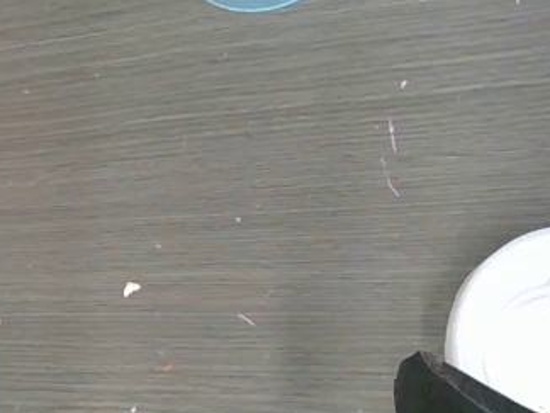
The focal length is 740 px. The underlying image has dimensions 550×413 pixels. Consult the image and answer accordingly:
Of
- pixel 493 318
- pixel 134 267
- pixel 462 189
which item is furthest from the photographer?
pixel 134 267

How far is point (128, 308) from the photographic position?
0.380 meters

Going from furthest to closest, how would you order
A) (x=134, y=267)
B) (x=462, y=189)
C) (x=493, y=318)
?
(x=134, y=267)
(x=462, y=189)
(x=493, y=318)

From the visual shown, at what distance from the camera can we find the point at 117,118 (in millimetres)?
399

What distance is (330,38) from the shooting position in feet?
1.242

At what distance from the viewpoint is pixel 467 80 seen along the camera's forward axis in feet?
1.180

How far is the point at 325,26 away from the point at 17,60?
177 mm

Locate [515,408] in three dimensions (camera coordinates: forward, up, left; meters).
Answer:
(0.112, -0.031, -0.036)

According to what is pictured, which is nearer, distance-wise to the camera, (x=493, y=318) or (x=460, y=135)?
(x=493, y=318)

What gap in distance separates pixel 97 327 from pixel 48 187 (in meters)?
0.084

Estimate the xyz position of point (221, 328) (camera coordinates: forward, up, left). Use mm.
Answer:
(367, -62, 28)

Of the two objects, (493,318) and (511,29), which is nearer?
(493,318)

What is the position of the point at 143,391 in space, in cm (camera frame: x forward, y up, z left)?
(37.1, -9.6, 6.9)

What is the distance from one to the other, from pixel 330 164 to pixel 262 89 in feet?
0.175

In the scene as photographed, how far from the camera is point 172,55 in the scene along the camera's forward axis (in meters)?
0.398

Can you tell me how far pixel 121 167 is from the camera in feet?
1.293

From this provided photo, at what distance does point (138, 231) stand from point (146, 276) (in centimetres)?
2.4

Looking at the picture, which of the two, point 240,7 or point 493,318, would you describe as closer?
point 493,318

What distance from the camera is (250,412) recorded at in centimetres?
35.6

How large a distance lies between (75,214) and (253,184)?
10.2 centimetres

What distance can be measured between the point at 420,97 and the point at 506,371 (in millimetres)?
137

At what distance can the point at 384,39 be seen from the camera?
37.2 centimetres

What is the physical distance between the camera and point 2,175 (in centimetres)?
41.1
